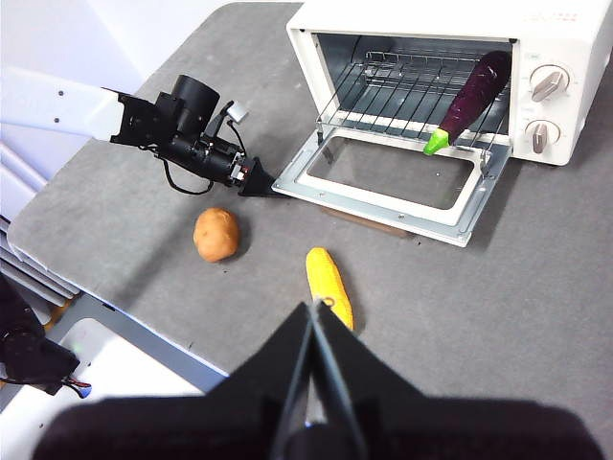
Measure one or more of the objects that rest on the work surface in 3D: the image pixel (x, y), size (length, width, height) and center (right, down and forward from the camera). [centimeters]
1. orange-brown potato: [216, 231], [7.0, 5.7, 5.5], [-12.4, 1.5, 63.1] cm

